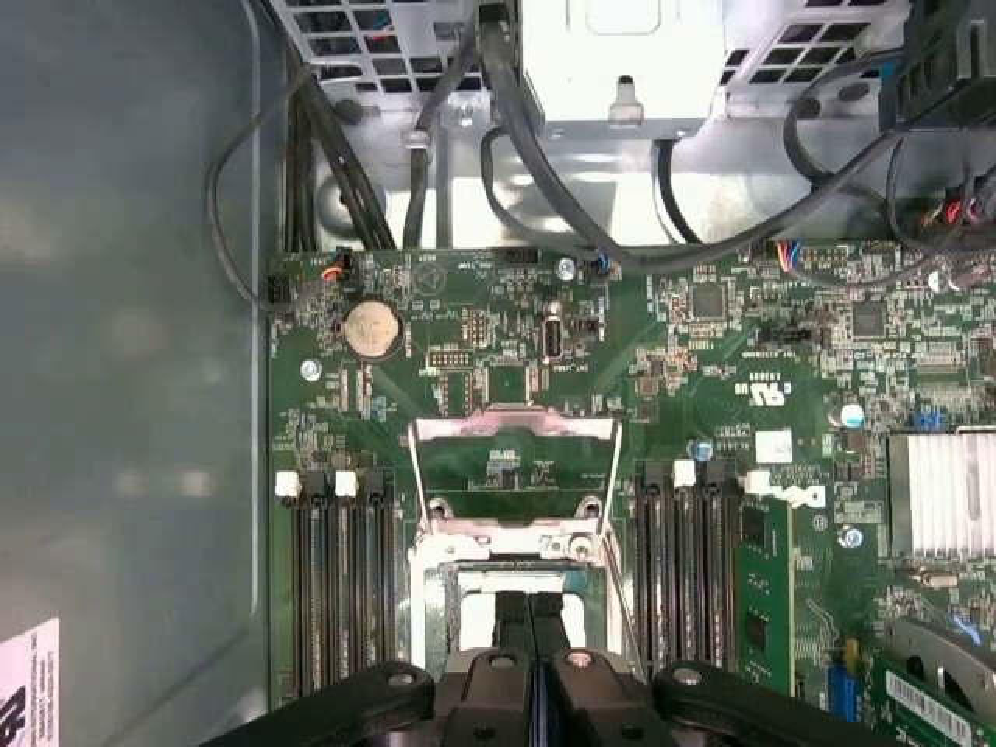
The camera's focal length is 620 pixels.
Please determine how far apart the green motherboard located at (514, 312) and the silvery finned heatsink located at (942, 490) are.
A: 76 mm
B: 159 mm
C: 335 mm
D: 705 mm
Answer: B
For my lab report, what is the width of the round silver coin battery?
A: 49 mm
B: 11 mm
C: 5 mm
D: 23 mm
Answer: D
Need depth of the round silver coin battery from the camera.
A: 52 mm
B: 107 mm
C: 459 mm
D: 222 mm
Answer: D
